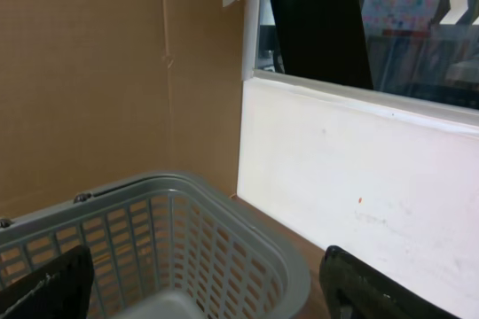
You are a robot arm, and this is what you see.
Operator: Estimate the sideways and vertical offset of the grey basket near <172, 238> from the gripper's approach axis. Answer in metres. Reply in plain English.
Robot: Go 0.056 m to the left and 0.268 m down.
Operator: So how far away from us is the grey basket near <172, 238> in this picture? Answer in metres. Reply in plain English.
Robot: Approximately 0.496 m.
